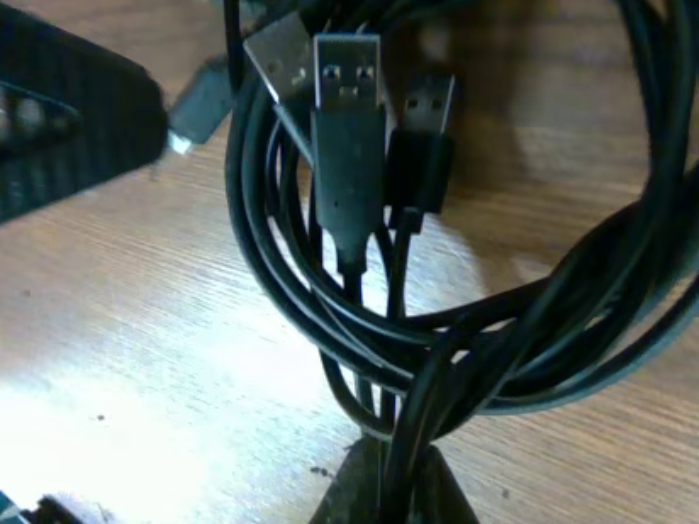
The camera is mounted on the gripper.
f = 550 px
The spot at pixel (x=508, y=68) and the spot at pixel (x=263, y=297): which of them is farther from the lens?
the spot at pixel (x=263, y=297)
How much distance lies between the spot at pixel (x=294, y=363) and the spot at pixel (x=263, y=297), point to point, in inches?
approximately 1.0 in
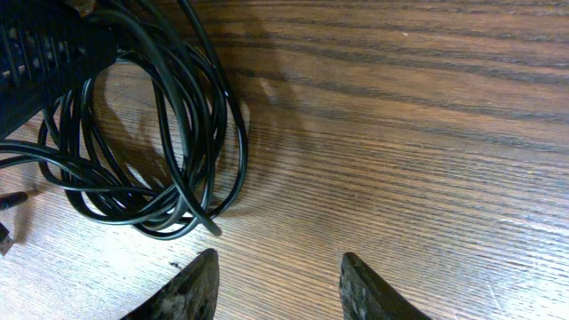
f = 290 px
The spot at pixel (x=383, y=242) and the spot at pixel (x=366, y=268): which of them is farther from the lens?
the spot at pixel (x=383, y=242)
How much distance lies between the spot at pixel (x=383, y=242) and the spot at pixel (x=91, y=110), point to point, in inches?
approximately 6.3 in
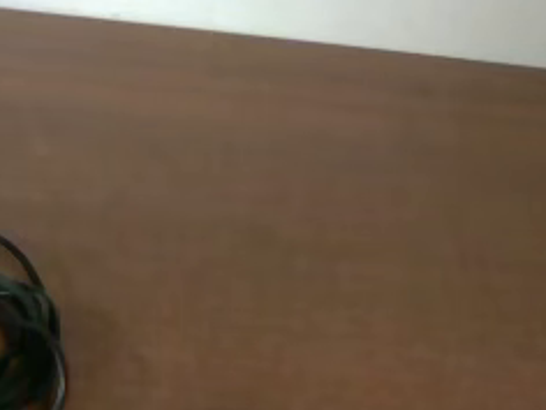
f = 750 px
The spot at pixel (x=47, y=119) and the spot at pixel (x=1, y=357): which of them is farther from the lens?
the spot at pixel (x=47, y=119)
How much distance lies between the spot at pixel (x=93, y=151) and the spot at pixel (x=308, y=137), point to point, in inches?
approximately 5.3 in
